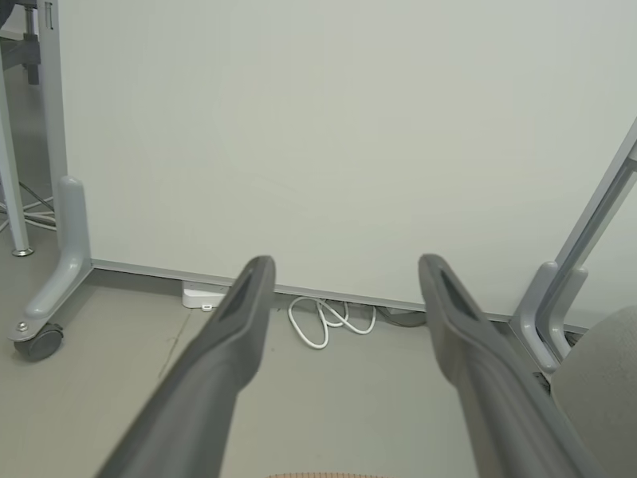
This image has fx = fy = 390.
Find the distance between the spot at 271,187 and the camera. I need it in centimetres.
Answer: 71.1
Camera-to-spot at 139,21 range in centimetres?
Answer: 58.2
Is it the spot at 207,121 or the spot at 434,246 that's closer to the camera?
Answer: spot at 207,121
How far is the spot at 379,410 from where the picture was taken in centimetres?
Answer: 69.0
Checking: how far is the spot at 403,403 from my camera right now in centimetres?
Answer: 71.2
